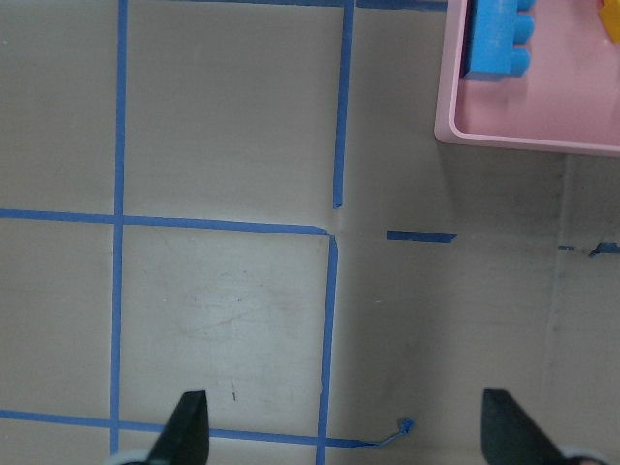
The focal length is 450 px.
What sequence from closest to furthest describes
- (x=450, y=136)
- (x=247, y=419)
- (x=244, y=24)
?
(x=450, y=136) < (x=244, y=24) < (x=247, y=419)

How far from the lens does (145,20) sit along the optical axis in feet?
1.562

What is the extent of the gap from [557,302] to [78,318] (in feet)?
1.733

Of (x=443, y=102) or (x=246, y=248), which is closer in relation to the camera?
(x=443, y=102)

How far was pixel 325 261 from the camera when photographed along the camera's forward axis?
0.489 meters

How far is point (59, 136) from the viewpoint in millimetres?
492

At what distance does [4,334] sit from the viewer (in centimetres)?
51.6

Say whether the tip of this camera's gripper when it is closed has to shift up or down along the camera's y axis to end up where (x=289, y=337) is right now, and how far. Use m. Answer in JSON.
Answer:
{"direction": "down", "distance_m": 0.057}

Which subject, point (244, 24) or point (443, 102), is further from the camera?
point (244, 24)

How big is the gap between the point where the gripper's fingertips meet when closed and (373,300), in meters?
0.335

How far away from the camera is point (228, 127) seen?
18.97 inches

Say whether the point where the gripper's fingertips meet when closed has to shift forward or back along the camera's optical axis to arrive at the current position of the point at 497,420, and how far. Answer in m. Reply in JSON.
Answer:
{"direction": "back", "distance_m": 0.028}

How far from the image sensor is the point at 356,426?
503 millimetres

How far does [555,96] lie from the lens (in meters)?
0.460

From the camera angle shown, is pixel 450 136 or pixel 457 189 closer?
pixel 450 136

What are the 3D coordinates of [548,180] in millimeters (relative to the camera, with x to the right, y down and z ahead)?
(247, -56, 470)

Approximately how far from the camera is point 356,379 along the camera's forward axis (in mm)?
499

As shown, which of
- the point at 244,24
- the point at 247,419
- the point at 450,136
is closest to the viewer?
the point at 450,136

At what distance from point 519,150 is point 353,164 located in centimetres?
17.4

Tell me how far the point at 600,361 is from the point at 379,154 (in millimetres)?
327

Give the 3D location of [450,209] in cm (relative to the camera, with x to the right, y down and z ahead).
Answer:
(14.7, -2.6, 47.7)

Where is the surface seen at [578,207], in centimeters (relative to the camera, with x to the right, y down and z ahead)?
(27.9, -2.8, 47.0)

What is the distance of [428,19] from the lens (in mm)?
461

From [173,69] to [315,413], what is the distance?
1.335ft

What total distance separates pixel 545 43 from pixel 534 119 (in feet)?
0.254

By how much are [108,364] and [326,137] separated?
355 mm

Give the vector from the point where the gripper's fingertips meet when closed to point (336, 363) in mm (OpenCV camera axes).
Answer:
(14, 86, 338)
